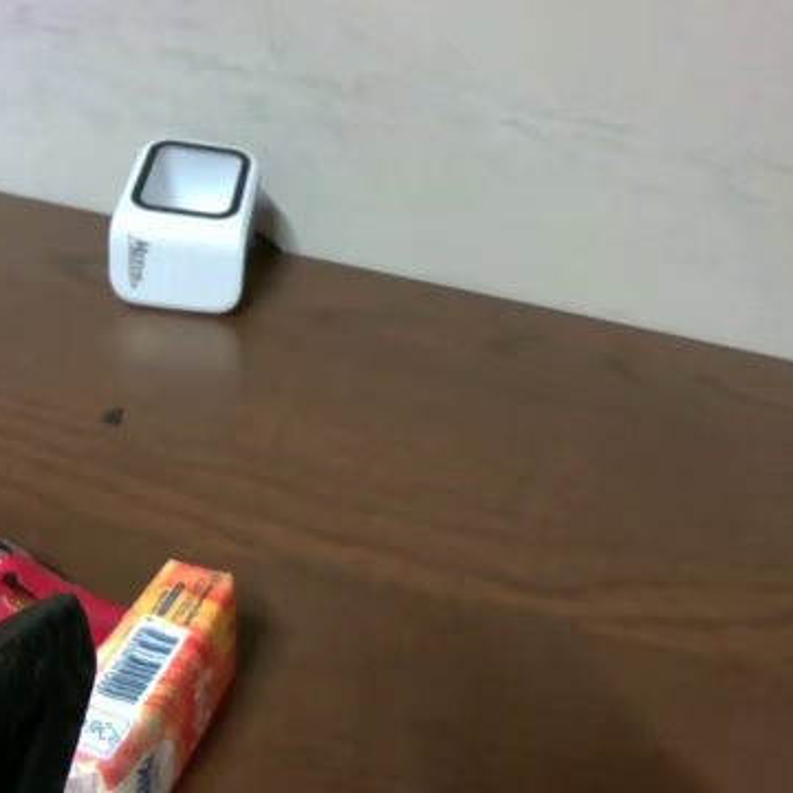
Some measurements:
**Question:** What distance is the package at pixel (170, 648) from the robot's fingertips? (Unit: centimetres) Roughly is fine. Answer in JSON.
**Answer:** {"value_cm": 15}

